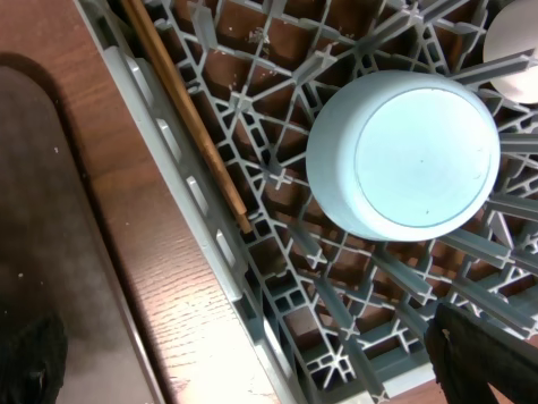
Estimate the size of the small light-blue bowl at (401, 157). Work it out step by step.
Real span ≈ 10.0 cm
Edge pixels: (402, 72), (402, 241)
Apparent span = 241 − 72 = 169 px
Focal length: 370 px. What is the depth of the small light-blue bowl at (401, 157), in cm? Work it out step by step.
Distance from the camera = focal length × real span / apparent span = 370 × 10.0 / 169 = 21.9 cm
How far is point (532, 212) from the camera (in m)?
0.258
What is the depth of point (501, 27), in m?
0.261
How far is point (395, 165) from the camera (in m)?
0.213
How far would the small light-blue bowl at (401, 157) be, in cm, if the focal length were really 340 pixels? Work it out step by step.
Distance from the camera = focal length × real span / apparent span = 340 × 10.0 / 169 = 20.1 cm
